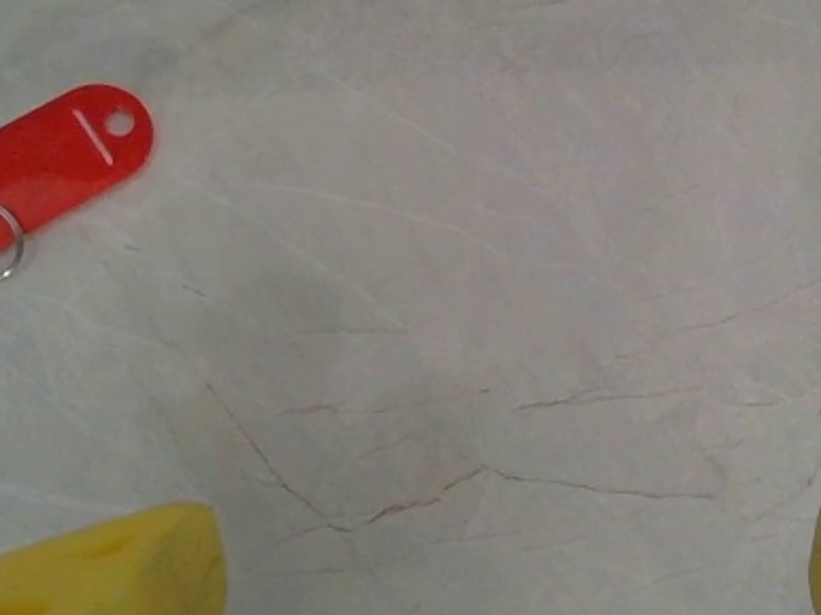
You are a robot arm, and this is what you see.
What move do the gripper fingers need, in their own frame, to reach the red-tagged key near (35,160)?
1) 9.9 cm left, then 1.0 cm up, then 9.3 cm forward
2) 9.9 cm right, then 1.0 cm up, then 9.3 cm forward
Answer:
1
